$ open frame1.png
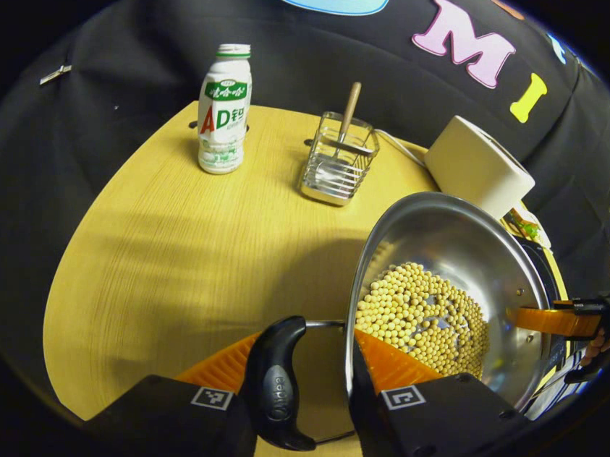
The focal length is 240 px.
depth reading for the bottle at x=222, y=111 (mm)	219
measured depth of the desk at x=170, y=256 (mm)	202
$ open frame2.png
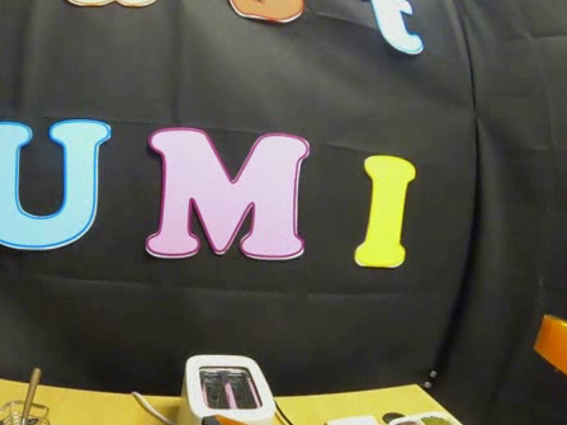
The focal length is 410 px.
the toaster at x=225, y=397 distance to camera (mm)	544
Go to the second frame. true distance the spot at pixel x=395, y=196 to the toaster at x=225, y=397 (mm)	721
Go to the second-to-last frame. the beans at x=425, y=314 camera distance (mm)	187
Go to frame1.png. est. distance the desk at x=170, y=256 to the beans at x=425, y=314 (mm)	258
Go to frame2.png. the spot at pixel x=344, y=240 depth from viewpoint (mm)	999
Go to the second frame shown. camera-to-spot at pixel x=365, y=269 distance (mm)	1024
